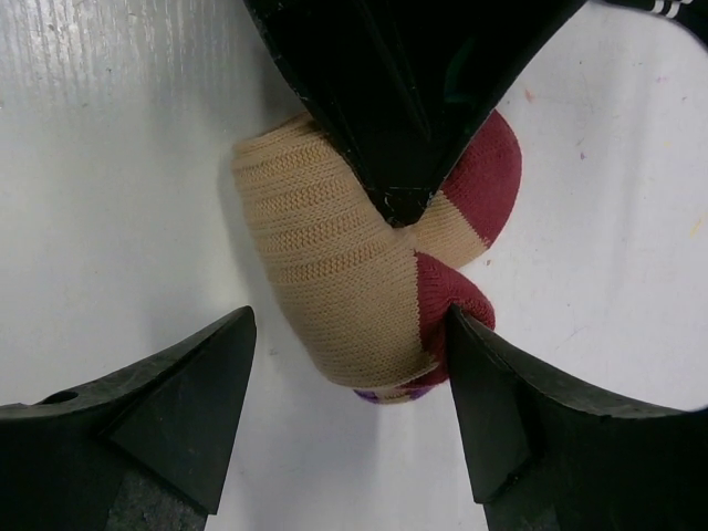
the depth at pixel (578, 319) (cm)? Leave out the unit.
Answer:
22
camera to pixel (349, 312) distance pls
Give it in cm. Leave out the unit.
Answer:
13
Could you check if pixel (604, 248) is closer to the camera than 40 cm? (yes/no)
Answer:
Yes
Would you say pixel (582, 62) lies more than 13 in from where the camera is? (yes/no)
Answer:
No
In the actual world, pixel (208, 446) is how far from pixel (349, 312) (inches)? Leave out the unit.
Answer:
2
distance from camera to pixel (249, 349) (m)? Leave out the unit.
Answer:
0.14
